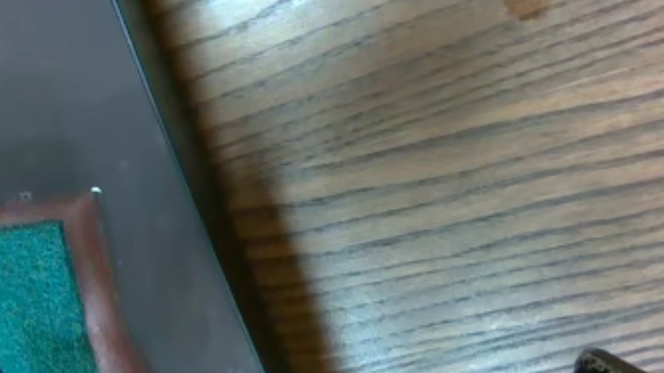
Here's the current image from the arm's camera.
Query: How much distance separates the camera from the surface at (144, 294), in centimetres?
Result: about 21.4 cm
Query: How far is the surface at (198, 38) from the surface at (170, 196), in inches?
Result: about 2.0 in
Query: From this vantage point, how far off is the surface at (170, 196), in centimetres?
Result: about 20.2 cm
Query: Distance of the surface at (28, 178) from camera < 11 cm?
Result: no
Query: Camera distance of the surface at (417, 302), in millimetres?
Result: about 212 mm
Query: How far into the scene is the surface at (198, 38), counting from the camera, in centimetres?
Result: about 18.6 cm
